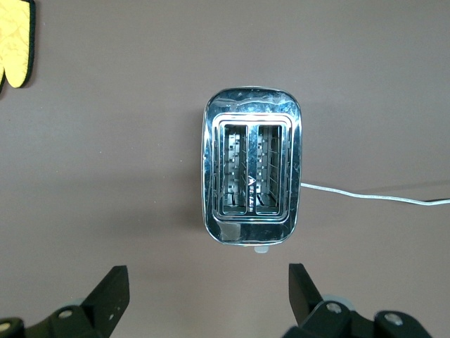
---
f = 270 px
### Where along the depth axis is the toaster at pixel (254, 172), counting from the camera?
about 41.7 cm

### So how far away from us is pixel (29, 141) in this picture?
about 58.3 cm

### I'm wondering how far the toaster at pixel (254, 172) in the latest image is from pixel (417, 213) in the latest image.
about 44.6 cm

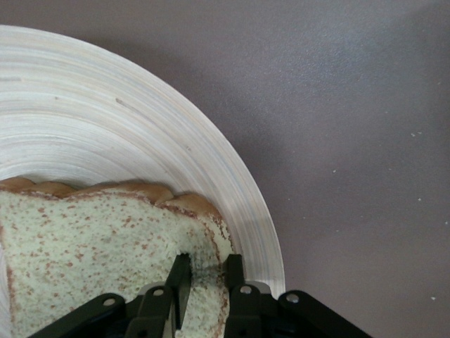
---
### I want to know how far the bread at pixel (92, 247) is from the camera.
about 16.0 cm

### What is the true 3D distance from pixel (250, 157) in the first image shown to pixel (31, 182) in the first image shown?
about 50.1 cm

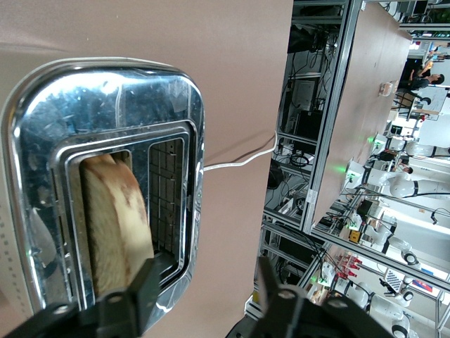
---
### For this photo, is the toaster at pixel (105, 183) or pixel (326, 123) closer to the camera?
the toaster at pixel (105, 183)

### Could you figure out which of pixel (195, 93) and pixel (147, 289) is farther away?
pixel (195, 93)

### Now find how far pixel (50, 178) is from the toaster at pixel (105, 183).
about 2.8 cm

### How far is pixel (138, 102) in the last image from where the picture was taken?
about 17.6 cm

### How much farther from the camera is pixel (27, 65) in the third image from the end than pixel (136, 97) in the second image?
40.8 cm

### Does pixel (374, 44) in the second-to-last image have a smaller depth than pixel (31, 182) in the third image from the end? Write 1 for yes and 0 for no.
1

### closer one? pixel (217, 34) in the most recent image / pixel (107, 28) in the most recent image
pixel (107, 28) in the most recent image

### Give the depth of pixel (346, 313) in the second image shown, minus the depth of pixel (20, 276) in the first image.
-42.1 cm

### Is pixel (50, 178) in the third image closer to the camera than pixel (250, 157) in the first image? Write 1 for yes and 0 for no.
1

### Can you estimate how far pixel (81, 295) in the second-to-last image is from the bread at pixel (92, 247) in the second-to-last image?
about 3.5 cm

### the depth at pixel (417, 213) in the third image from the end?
about 61.1 cm

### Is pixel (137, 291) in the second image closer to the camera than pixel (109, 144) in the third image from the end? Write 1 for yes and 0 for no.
1

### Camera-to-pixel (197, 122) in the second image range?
about 14.1 cm

